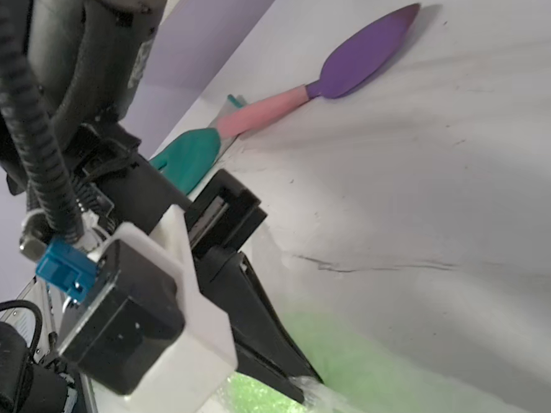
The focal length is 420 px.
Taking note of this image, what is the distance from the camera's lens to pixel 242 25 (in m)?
0.69

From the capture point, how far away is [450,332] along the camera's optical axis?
29.1 centimetres

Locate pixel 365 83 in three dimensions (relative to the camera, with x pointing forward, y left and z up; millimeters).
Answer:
(461, -76, 107)

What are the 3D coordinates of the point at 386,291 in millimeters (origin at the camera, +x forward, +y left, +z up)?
(326, -72, -57)

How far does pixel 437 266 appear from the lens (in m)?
0.32

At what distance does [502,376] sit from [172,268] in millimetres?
213

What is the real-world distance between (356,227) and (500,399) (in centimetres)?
14.7

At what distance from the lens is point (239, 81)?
607 millimetres

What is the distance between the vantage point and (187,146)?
1.837ft

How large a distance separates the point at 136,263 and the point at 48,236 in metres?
0.03

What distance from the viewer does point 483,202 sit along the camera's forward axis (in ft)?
1.08

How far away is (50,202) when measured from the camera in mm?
105

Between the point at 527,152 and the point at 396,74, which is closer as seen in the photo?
the point at 527,152

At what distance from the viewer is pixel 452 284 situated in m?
0.31

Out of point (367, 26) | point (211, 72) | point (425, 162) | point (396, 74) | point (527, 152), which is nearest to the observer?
point (527, 152)

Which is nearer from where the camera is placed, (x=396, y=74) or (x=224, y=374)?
(x=224, y=374)

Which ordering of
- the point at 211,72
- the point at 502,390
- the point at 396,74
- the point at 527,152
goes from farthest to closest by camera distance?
the point at 211,72 → the point at 396,74 → the point at 527,152 → the point at 502,390

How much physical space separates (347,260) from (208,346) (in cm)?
25.4

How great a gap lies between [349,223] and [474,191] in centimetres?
8.3

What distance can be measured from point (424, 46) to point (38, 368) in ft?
1.59

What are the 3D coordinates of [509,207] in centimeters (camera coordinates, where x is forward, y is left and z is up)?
(31.9, -13.8, -0.4)

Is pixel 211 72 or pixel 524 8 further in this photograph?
pixel 211 72

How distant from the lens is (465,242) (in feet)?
1.05
